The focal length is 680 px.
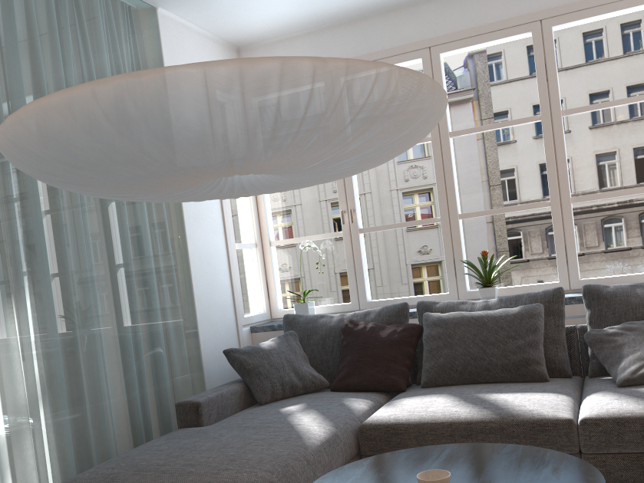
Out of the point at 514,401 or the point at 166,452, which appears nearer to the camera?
the point at 166,452

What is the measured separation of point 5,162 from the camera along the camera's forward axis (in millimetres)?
2926

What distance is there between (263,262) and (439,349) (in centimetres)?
176

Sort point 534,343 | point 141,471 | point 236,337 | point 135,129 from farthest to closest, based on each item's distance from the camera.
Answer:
point 236,337
point 534,343
point 141,471
point 135,129

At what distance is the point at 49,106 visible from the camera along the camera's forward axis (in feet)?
5.74

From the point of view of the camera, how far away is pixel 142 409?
11.4 ft

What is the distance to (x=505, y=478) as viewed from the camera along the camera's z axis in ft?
6.15

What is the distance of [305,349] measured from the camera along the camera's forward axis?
404cm

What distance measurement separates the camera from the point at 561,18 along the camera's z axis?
4.16m

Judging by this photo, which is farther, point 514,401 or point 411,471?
point 514,401

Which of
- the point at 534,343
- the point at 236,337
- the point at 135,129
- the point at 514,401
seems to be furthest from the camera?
the point at 236,337

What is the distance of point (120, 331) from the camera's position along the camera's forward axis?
3418 millimetres

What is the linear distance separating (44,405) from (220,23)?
2700mm

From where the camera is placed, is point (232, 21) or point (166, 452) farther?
point (232, 21)

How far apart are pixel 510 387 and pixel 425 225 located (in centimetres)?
5876

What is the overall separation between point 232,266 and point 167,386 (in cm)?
106

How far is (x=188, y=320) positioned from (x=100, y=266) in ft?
2.52

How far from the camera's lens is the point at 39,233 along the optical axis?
3.03 meters

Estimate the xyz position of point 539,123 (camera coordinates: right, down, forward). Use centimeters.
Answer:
(1817, -983, 5733)

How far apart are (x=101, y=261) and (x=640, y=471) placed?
2.60m

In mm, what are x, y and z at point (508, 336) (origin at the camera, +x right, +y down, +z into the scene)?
(965, 494, 3474)

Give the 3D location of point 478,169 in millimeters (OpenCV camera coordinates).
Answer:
(13507, -6146, 59071)

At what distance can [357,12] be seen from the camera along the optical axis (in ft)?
15.1
